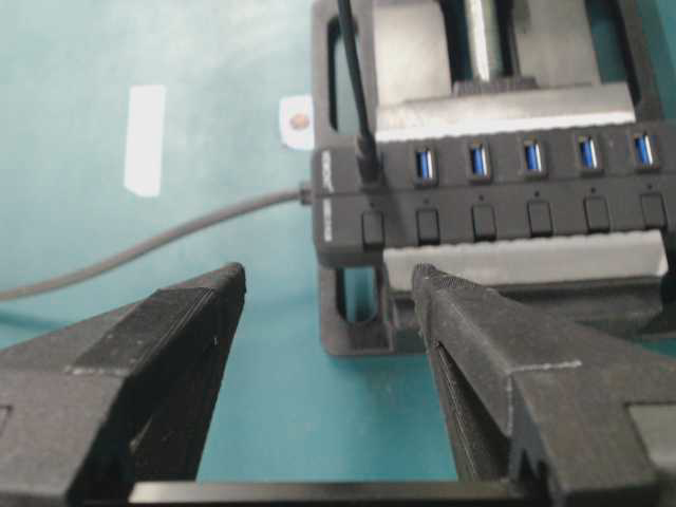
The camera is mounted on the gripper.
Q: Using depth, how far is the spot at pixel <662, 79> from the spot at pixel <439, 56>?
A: Around 11.3 cm.
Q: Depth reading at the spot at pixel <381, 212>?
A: Around 26.2 cm.
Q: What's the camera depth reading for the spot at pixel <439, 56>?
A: Around 31.5 cm.
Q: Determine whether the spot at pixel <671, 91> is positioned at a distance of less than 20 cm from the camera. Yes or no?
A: No.
